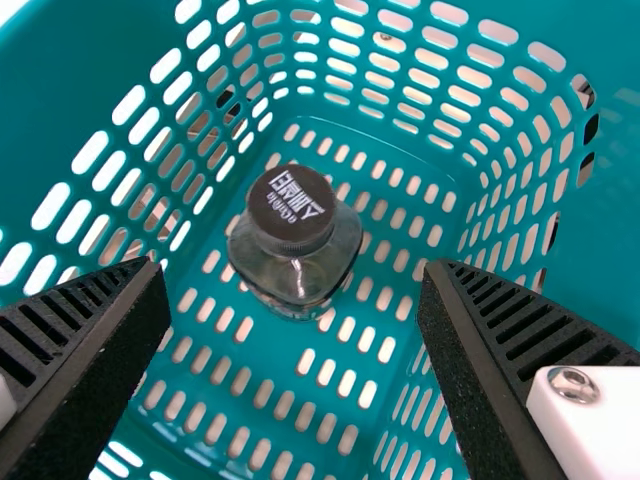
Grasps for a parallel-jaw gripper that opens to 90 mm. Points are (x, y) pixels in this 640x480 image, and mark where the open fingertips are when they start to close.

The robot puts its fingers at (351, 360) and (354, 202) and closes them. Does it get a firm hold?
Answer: No

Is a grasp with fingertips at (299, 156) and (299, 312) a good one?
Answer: Yes

